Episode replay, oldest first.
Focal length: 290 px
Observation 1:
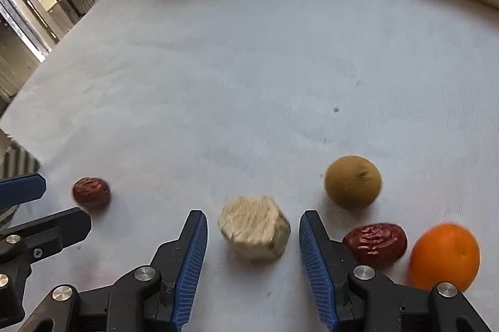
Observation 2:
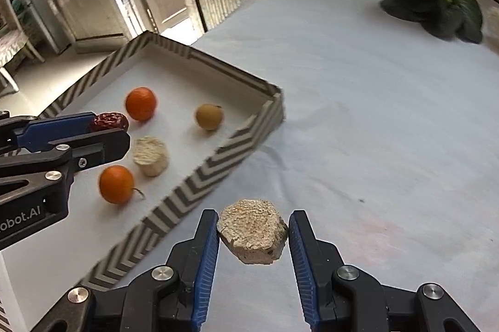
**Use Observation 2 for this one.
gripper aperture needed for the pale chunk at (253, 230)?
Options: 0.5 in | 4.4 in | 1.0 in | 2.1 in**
1.0 in

